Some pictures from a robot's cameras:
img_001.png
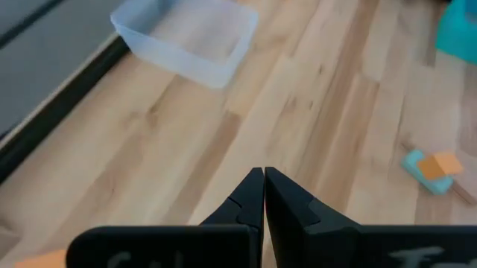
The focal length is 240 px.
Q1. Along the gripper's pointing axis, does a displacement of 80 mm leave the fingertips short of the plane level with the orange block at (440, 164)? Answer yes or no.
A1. Yes.

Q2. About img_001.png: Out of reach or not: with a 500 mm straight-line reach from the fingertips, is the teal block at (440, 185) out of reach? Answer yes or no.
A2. No.

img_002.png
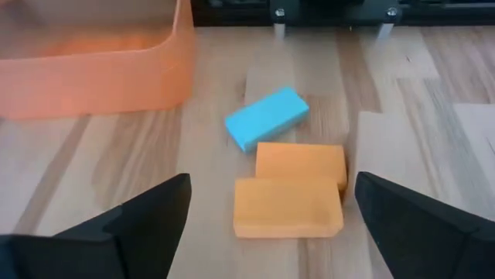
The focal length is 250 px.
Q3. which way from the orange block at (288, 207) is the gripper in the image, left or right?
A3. left

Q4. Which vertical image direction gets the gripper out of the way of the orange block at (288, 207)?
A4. up

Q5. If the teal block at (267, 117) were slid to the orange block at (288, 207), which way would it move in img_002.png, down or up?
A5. down

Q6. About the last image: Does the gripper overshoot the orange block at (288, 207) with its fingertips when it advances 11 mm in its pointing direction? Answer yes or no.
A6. No.

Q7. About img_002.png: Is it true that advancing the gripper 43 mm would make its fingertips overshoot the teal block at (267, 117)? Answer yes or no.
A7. No.

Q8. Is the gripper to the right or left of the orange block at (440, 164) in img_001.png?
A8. left

